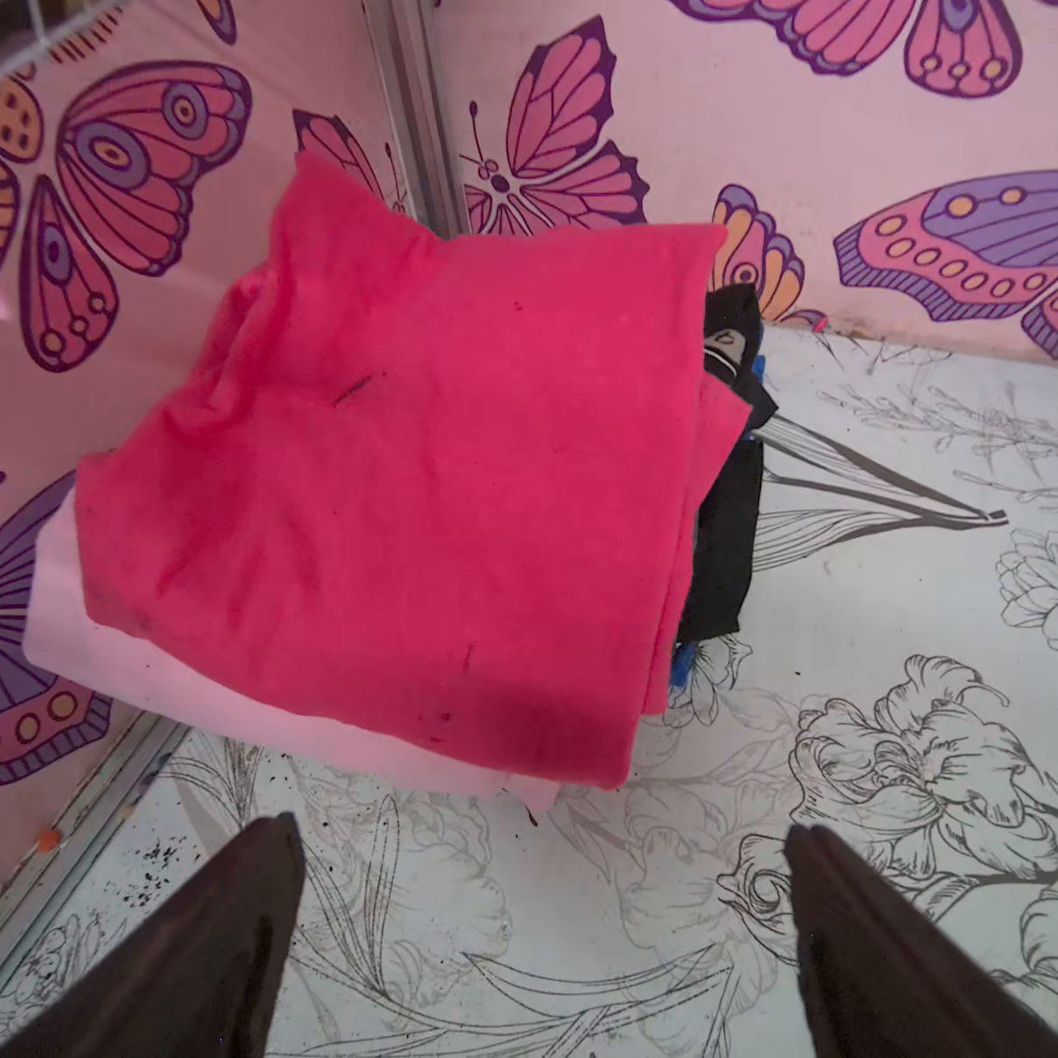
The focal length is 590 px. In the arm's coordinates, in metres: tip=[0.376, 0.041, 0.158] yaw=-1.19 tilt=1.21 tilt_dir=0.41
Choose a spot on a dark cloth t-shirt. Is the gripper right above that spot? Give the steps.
Dark cloth t-shirt: pixel (725, 539)
Going straight down, the gripper lands at: (579, 985)
Gap right in the image ≈ 0.076 m
Gap up in the image ≈ 0.154 m
Image right, in the arm's axes = (cos(yaw), sin(yaw)) = (cos(-1.19), sin(-1.19)) = (0.372, -0.928)
Image up, in the arm's axes = (-sin(yaw), cos(yaw)) = (0.928, 0.372)
Move = gap right × image right + gap up × image up = 0.076 × (0.372, -0.928) + 0.154 × (0.928, 0.372) = (0.171, -0.013) m
Goal = tip + move = (0.376, 0.041) + (0.171, -0.013) = (0.547, 0.028) m
Length of the move = √(0.171² + (-0.013)²) = 0.171 m
Lined up (within 0.02 m)? 0.171 ≥ 0.02, so no
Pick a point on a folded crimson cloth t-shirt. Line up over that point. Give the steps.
Folded crimson cloth t-shirt: pixel (420, 477)
Going straight down, the gripper lands at: (579, 985)
Gap right in the image ≈ -0.051 m
Gap up in the image ≈ 0.136 m
Image right, in the arm's axes = (cos(yaw), sin(yaw)) = (cos(-1.19), sin(-1.19)) = (0.372, -0.928)
Image up, in the arm's axes = (-sin(yaw), cos(yaw)) = (0.928, 0.372)
Move = gap right × image right + gap up × image up = -0.051 × (0.372, -0.928) + 0.136 × (0.928, 0.372) = (0.107, 0.098) m
Goal = tip + move = (0.376, 0.041) + (0.107, 0.098) = (0.483, 0.139) m
Length of the move = √(0.107² + 0.098²) = 0.145 m
Lined up to begin with (within 0.02 m)? 0.145 ≥ 0.02, so no
